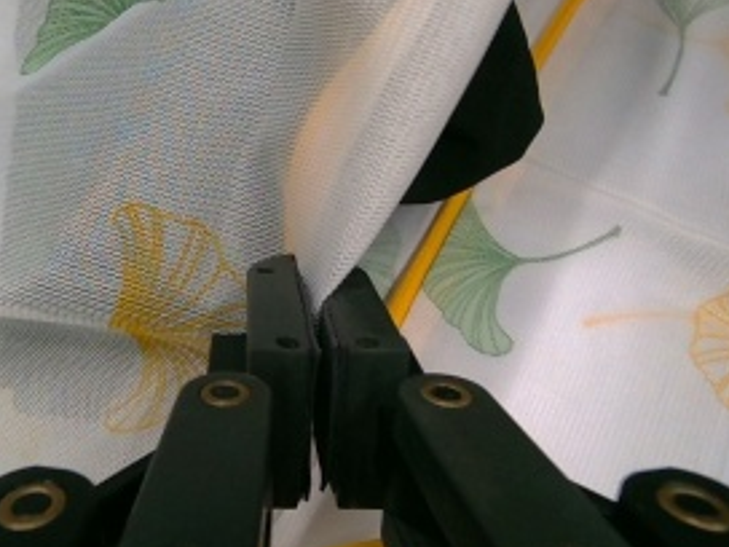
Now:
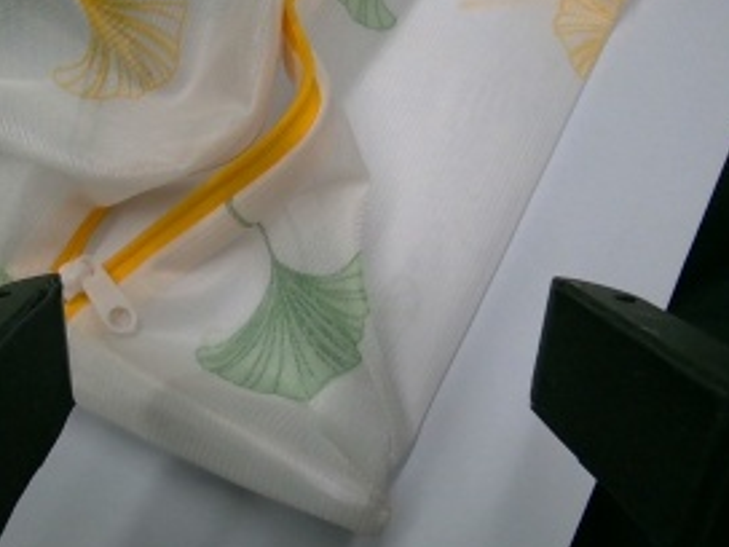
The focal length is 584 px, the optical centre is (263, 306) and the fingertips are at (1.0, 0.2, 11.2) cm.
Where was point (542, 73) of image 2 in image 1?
[684, 411]
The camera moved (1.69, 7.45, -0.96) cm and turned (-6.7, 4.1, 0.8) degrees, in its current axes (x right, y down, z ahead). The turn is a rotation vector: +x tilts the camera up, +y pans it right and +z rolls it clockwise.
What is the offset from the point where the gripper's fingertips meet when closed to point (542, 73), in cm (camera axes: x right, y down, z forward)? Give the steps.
In image 1: (684, 411)
Lens distortion: small
Corrected for the turn = (684, 411) rotated by (6.7, -4.1, -0.8) degrees = (619, 333)
Disparity in y = 333 - 73 = 260 px
Pixels from centre = 333 - 306 = 27 px
Depth = (focal length * move down - pixels from centre * move ahead) / disparity = (584 * 7.45 - 27 * (-0.96)) / 260 = (4350.8 - (-25.92)) / 260 = 4376.72 / 260 = 16.8 cm
Right of the camera = (x - centre x) * depth / focal length = (542 - 263) * 16.8 / 584 = 8.0 cm
Down from the camera = (y - centre y) * depth / focal length = (73 - 306) * 16.8 / 584 = -6.7 cm
From the fingertips = (right, down, depth) - fingertips = (8.0, -6.7, 16.8) - (1.0, 0.2, 11.2) = (7.0, -6.9, 5.6) cm
If I closed now, would that point be between the fingertips? no
